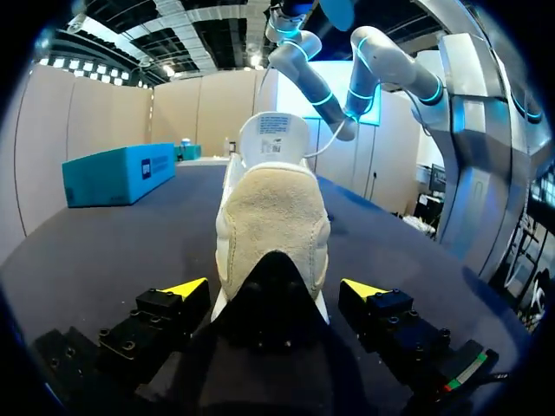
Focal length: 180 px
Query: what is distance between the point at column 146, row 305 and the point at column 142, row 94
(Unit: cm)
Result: 306.3
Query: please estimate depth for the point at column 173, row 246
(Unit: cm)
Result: 21.9
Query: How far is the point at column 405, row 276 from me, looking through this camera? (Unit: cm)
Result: 18.2
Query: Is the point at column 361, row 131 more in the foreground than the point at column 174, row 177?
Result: no
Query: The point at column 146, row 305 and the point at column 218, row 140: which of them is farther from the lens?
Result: point at column 218, row 140
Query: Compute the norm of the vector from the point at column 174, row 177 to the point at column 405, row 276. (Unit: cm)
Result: 75.0
